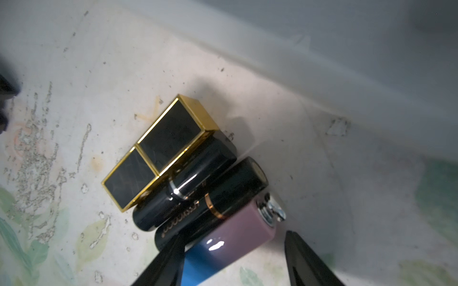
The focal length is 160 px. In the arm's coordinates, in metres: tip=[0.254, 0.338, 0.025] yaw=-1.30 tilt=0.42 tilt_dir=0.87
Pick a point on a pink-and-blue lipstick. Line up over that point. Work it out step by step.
Pink-and-blue lipstick: pixel (235, 235)
Going straight down, the gripper lands at: (232, 239)
Gap right in the picture: about 0.003 m
Gap up in the picture: about 0.006 m
Picture right, in the arm's axes = (cos(yaw), sin(yaw)) = (cos(-1.30), sin(-1.30)) = (0.267, -0.964)
Picture up, in the arm's axes = (-sin(yaw), cos(yaw)) = (0.964, 0.267)
Move = gap right * picture right + gap up * picture up = 0.003 * (0.267, -0.964) + 0.006 * (0.964, 0.267) = (0.007, -0.001) m
Goal = tip + move = (0.254, 0.338) + (0.007, -0.001) = (0.261, 0.337) m
Distance to move = sqrt(0.007^2 + (-0.001)^2) = 0.007 m
Already lined up (within 0.02 m)? 0.007 < 0.02, so yes
